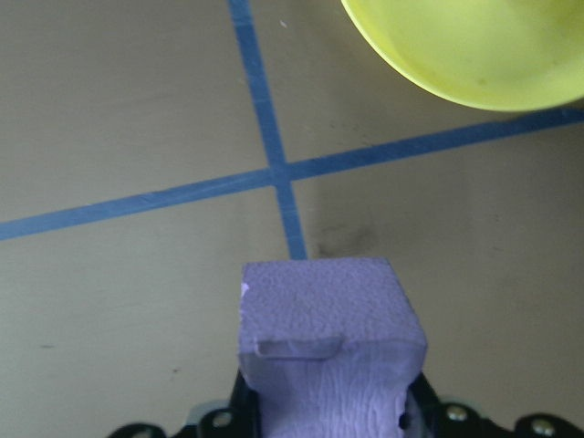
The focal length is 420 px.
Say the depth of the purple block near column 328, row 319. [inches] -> 5.0 in
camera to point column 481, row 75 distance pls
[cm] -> 21.3 cm
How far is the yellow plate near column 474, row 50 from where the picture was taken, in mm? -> 211 mm
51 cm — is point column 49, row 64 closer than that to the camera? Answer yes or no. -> yes
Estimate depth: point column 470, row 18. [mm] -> 207 mm
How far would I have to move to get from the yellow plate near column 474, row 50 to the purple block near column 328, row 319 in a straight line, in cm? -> 16.3 cm
